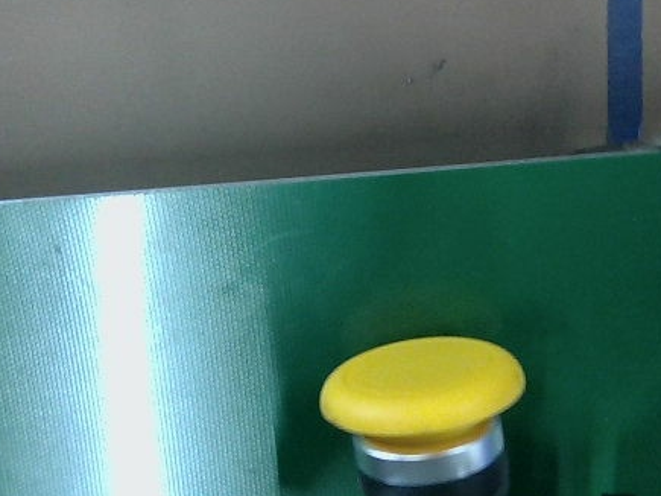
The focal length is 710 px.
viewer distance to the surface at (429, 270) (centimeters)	15.4
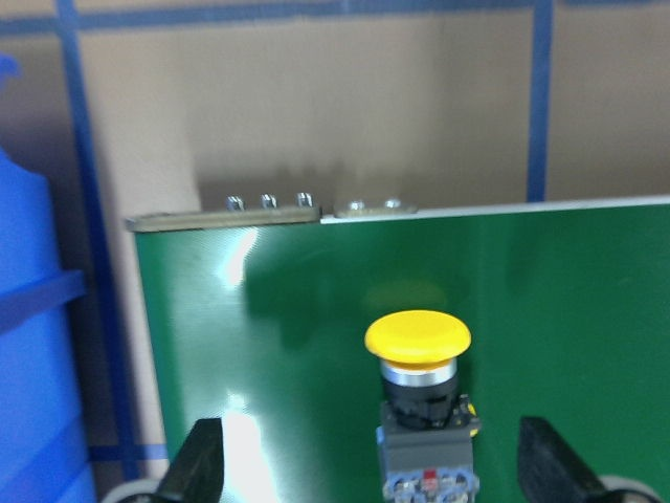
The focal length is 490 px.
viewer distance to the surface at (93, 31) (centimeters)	24.7
